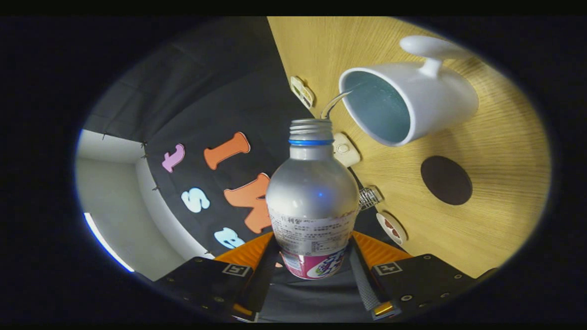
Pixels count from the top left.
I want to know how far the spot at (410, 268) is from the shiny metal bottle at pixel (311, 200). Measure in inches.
3 inches
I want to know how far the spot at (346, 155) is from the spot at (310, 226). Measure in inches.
14 inches
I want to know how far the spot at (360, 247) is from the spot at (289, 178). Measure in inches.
3 inches
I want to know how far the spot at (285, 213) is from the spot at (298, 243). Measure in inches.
1 inch
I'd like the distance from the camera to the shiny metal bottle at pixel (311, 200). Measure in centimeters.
9 centimeters
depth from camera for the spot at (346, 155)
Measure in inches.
17 inches
